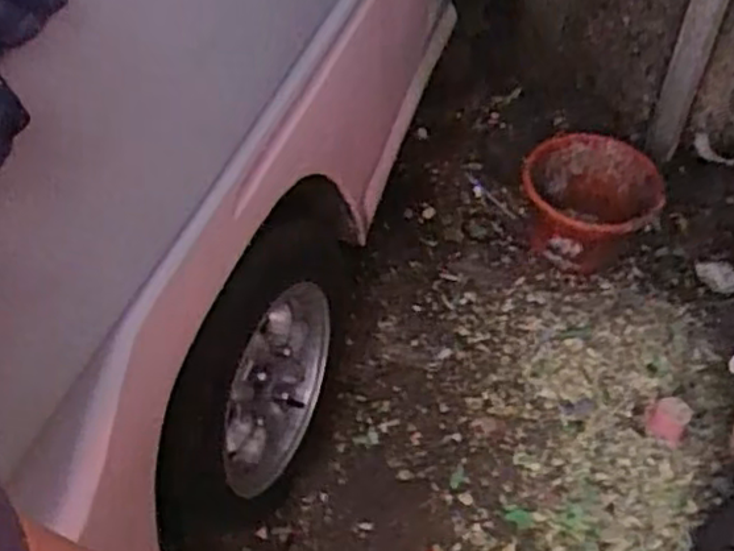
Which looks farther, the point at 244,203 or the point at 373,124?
the point at 373,124

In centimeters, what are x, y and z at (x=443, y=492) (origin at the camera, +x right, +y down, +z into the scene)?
(12.9, 36.7, 142.2)

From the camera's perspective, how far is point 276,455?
1329mm

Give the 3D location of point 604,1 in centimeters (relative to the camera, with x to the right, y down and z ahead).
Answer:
(50.8, -58.7, 181.8)

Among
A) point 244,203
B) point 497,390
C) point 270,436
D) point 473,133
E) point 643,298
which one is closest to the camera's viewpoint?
point 244,203

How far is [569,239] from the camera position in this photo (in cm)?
165.1

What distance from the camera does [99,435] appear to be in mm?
836

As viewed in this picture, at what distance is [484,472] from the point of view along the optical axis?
4.749 feet

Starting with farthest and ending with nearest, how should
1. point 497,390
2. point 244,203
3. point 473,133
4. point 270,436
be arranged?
1. point 473,133
2. point 497,390
3. point 270,436
4. point 244,203

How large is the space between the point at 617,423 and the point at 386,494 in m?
0.432

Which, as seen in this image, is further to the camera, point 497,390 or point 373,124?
point 497,390

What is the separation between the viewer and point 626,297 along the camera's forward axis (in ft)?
5.593

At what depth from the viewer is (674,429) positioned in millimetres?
1506

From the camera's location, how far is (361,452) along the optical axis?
1485mm

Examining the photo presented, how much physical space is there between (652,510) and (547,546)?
19.3 centimetres

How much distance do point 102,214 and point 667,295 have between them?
131.5 cm

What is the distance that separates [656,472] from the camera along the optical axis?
1.448 m

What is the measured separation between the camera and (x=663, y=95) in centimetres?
189.2

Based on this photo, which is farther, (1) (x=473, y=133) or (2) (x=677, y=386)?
(1) (x=473, y=133)

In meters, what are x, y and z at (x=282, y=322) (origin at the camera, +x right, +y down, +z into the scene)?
(-0.124, 0.069, 1.228)

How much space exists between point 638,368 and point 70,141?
1.233m

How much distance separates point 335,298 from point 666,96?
86.9 cm

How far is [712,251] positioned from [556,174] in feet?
1.172
